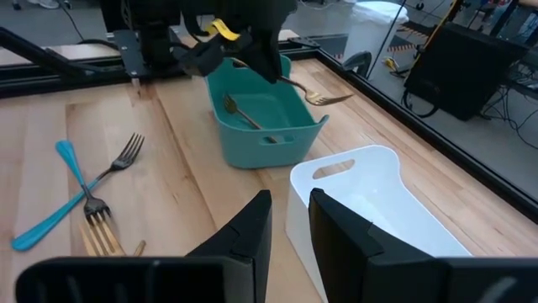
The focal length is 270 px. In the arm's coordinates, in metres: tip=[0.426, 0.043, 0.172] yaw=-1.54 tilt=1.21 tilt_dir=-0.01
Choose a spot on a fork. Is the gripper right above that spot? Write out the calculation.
Fork: at (29, 239)
Going straight down, the gripper lands: below the picture
Error right in the picture: about -0.226 m
Error up in the picture: about 0.072 m
Picture right, in the arm's axes = (cos(yaw), sin(yaw)) = (cos(-1.54), sin(-1.54)) = (0.031, -1.000)
Picture up, in the arm's axes = (-sin(yaw), cos(yaw)) = (1.000, 0.031)
Move = error right * picture right + error up * picture up = -0.226 * (0.031, -1.000) + 0.072 * (1.000, 0.031) = (0.065, 0.228) m
New position = tip + move = (0.426, 0.043) + (0.065, 0.228) = (0.491, 0.271) m
Distance to move = sqrt(0.065^2 + 0.228^2) = 0.237 m
Lined up (within 0.02 m)? 0.237 >= 0.02, so no
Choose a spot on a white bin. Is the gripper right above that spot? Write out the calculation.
White bin: at (366, 188)
Going straight down, the gripper lands: below the picture
Error right in the picture: about 0.133 m
Error up in the picture: about 0.160 m
Picture right, in the arm's axes = (cos(yaw), sin(yaw)) = (cos(-1.54), sin(-1.54)) = (0.031, -1.000)
Picture up, in the arm's axes = (-sin(yaw), cos(yaw)) = (1.000, 0.031)
Move = error right * picture right + error up * picture up = 0.133 * (0.031, -1.000) + 0.160 * (1.000, 0.031) = (0.164, -0.128) m
New position = tip + move = (0.426, 0.043) + (0.164, -0.128) = (0.590, -0.085) m
Distance to move = sqrt(0.164^2 + (-0.128)^2) = 0.208 m
Lined up (within 0.02 m)? 0.208 >= 0.02, so no
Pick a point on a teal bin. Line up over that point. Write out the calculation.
Teal bin: at (271, 103)
Going straight down, the gripper lands: below the picture
Error right in the picture: about 0.015 m
Error up in the picture: about 0.356 m
Picture right, in the arm's axes = (cos(yaw), sin(yaw)) = (cos(-1.54), sin(-1.54)) = (0.031, -1.000)
Picture up, in the arm's axes = (-sin(yaw), cos(yaw)) = (1.000, 0.031)
Move = error right * picture right + error up * picture up = 0.015 * (0.031, -1.000) + 0.356 * (1.000, 0.031) = (0.356, -0.004) m
New position = tip + move = (0.426, 0.043) + (0.356, -0.004) = (0.782, 0.039) m
Distance to move = sqrt(0.356^2 + (-0.004)^2) = 0.356 m
Lined up already (within 0.02 m)? 0.356 >= 0.02, so no
